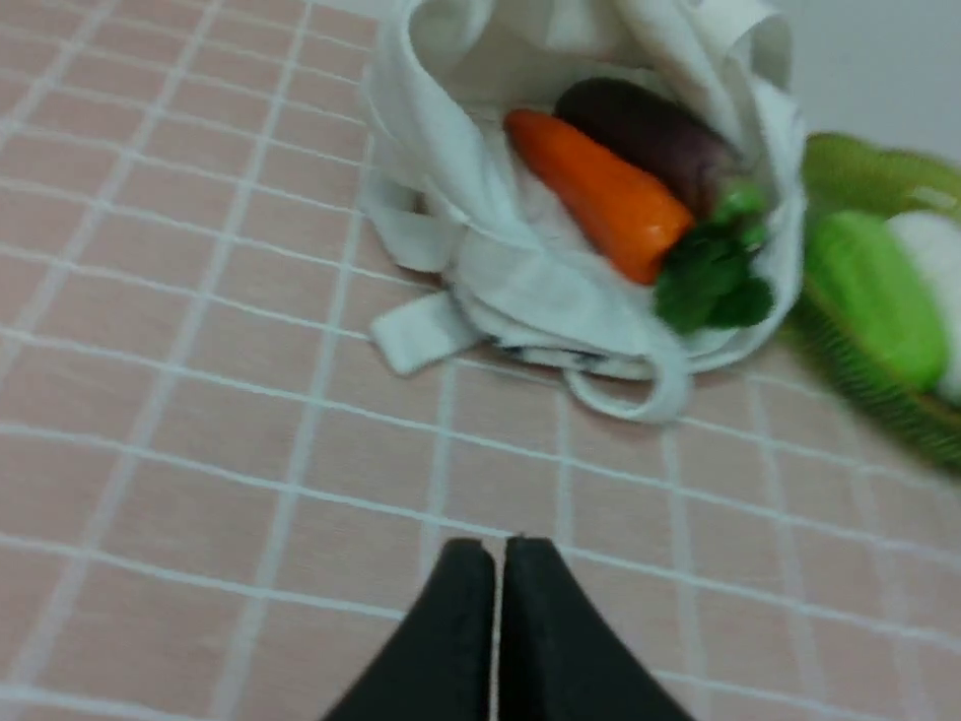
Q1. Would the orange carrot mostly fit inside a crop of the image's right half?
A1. yes

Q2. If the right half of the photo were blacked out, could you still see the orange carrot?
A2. no

